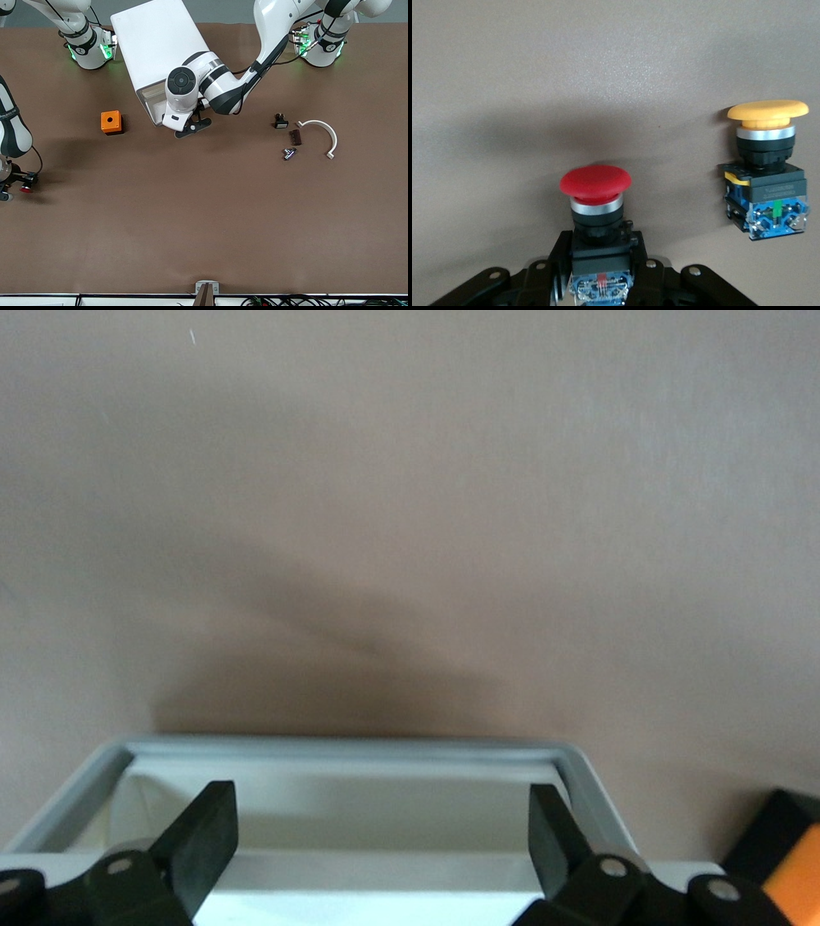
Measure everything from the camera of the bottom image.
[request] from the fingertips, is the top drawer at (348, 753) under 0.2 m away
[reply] yes
